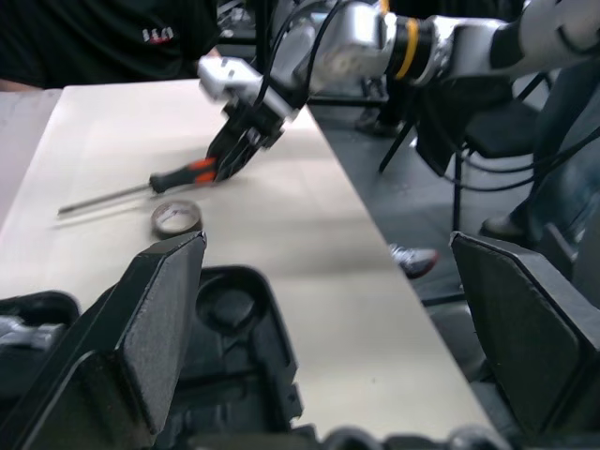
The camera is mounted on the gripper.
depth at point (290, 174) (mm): 472
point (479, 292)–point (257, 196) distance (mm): 361
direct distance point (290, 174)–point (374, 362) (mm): 260
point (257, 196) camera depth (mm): 436
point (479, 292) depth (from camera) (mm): 91
